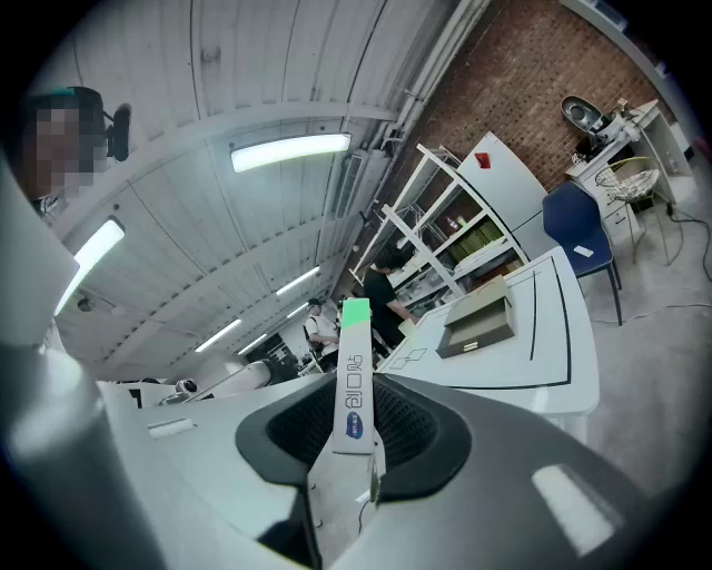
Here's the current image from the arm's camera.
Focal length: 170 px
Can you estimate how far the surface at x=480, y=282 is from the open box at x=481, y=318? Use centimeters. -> Approx. 208.0 cm
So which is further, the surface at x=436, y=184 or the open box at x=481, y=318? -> The surface at x=436, y=184
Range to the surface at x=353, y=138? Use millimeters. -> Approx. 1839 mm
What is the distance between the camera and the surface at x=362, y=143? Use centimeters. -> Approx. 200.7 cm
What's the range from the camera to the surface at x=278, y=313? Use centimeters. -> Approx. 530.0 cm
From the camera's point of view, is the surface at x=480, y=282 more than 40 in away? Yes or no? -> Yes
